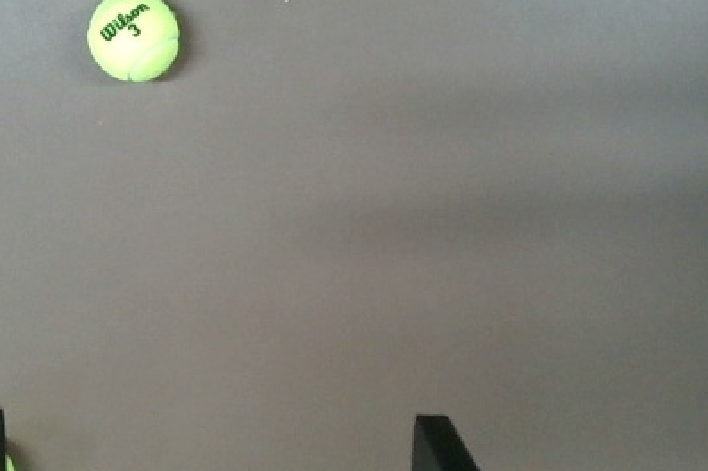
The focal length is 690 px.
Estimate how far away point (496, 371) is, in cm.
62.4
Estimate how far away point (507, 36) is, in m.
0.559
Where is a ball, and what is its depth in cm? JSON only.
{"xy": [134, 33], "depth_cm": 51.0}
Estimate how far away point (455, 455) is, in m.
0.130
